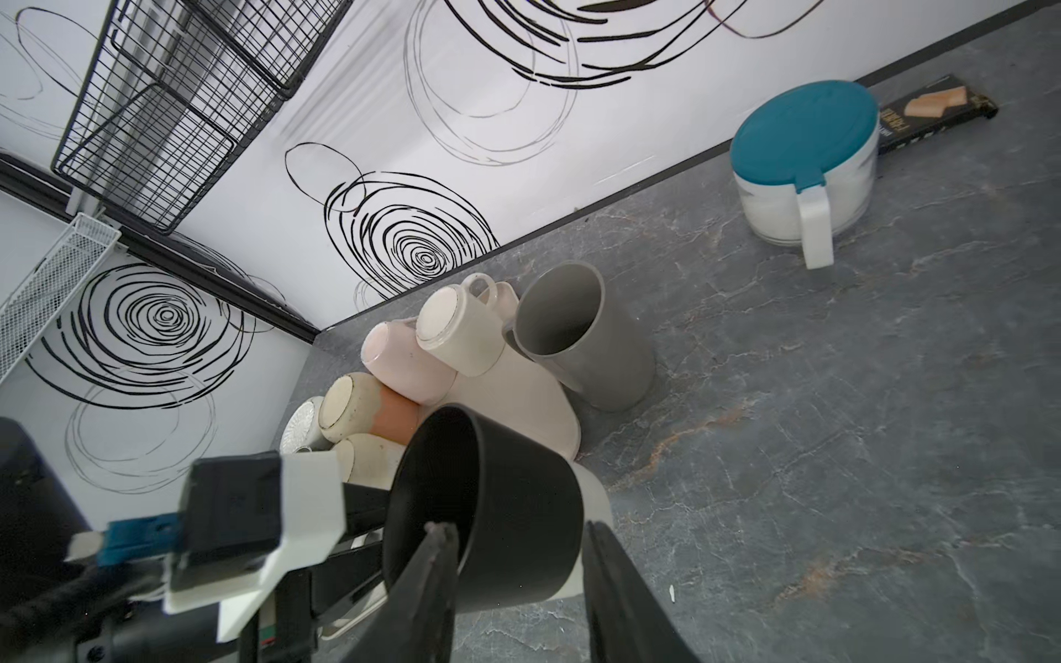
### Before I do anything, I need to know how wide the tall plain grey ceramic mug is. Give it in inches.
2.8

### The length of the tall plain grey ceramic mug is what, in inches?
5.1

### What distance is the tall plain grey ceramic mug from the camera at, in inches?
10.4

